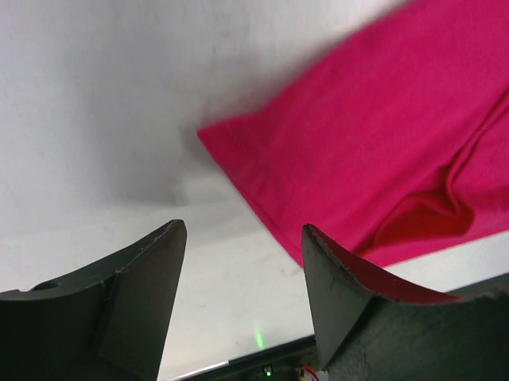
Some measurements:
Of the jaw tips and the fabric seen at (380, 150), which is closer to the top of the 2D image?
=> the fabric seen at (380, 150)
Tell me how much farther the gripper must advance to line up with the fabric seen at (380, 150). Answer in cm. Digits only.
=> 4.2
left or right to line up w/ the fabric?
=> right
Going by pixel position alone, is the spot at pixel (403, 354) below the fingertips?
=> yes
